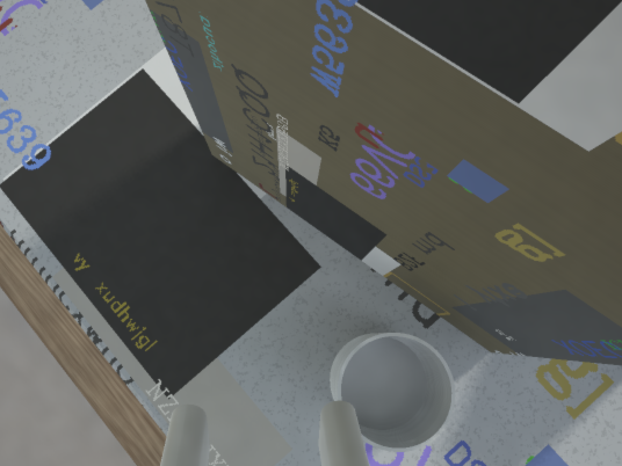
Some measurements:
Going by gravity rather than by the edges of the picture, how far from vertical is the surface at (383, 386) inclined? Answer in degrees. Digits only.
90
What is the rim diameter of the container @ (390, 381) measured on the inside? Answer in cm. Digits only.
3
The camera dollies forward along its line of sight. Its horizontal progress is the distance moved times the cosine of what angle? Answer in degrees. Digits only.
77
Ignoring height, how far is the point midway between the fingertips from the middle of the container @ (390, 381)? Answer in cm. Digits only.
4
